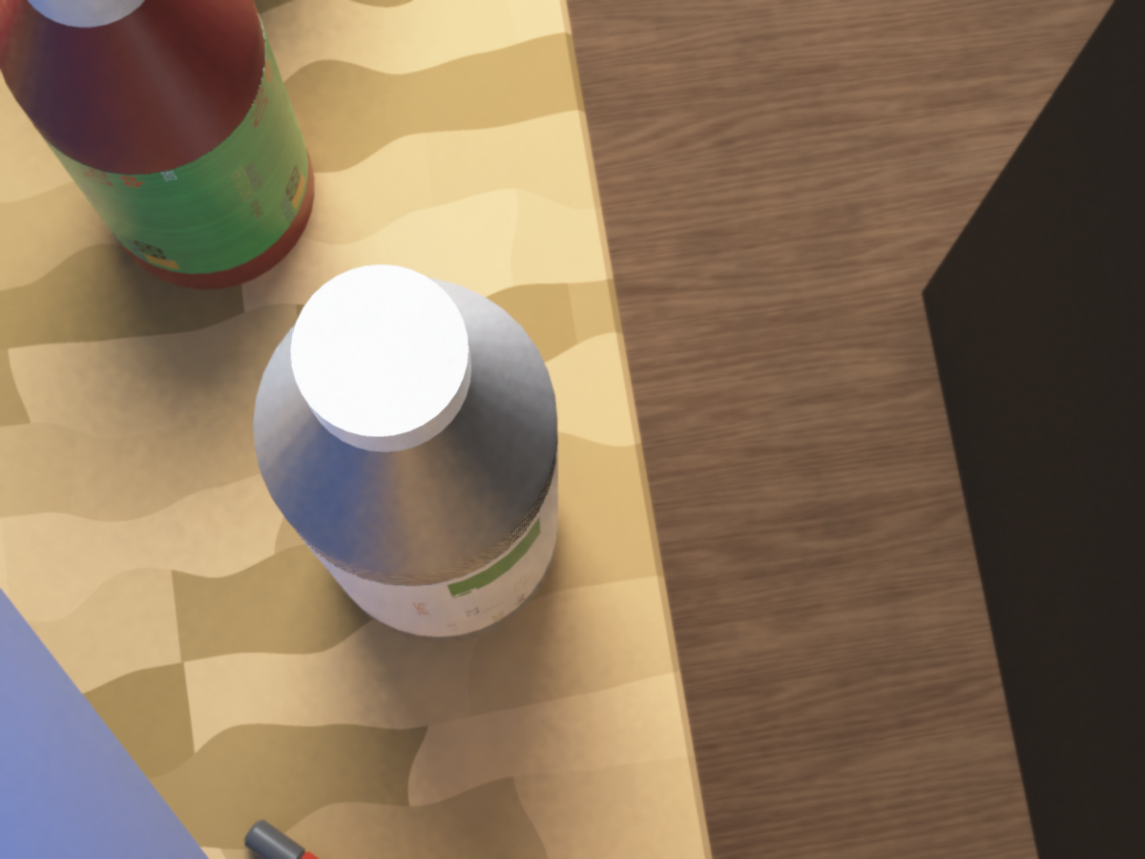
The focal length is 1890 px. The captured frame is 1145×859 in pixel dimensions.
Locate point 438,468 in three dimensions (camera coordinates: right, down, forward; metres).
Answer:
(-0.024, 0.007, 0.346)

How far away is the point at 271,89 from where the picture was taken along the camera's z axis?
0.445 meters

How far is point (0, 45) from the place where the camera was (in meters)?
0.414

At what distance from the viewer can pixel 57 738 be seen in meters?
0.421

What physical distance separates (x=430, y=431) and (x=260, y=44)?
14.0 centimetres

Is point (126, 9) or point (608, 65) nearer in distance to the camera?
point (126, 9)

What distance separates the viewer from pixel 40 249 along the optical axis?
0.519 metres

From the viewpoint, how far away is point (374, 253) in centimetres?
51.9

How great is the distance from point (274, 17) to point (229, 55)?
12.7 centimetres

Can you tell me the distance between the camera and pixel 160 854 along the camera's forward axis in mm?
430

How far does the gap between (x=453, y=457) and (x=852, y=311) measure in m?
1.121

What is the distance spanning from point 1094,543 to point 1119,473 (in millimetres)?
76

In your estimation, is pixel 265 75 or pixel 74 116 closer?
pixel 74 116

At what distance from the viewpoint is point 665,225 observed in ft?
4.762

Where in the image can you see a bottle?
(414, 450)

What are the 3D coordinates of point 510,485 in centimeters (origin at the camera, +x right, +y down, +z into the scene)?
(-1.2, 1.1, 36.4)

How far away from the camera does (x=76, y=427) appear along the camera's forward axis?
1.667 feet

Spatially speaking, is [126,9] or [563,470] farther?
[563,470]
